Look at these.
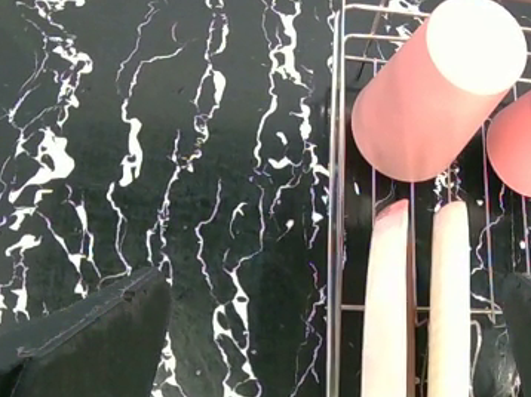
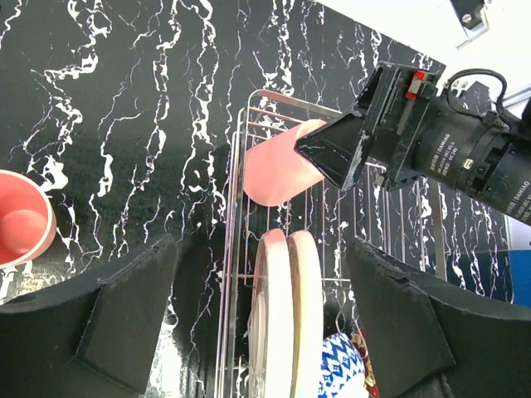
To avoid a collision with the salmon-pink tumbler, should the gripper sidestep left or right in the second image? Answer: right
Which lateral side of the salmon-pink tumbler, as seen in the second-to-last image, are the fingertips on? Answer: left
